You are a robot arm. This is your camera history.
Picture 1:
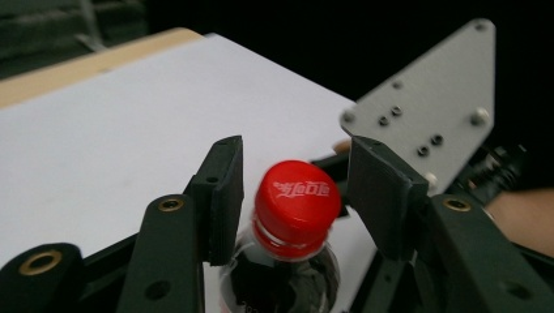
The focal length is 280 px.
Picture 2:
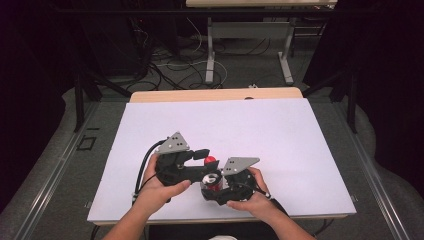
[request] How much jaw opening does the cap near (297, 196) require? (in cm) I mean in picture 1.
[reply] 3.0 centimetres
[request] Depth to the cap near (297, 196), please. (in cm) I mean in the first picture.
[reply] 10.7 centimetres
